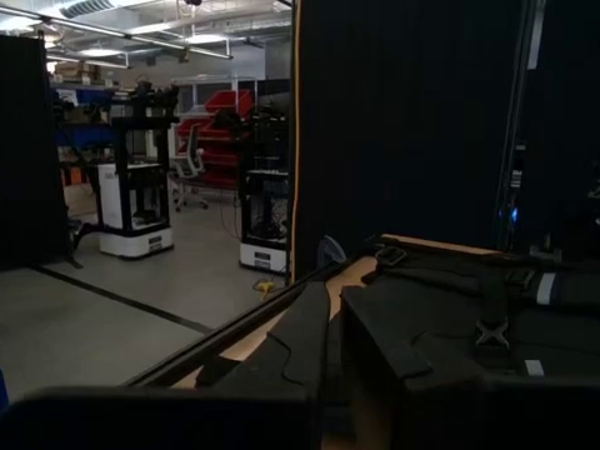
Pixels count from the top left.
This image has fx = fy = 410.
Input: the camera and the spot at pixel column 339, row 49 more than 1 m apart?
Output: Yes
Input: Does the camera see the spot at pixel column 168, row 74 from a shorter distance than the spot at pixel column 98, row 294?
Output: No
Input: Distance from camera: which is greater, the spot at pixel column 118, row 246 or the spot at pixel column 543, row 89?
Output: spot at pixel column 118, row 246
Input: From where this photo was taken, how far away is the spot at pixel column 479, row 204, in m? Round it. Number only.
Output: 1.4
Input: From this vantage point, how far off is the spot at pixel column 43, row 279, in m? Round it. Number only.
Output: 3.1
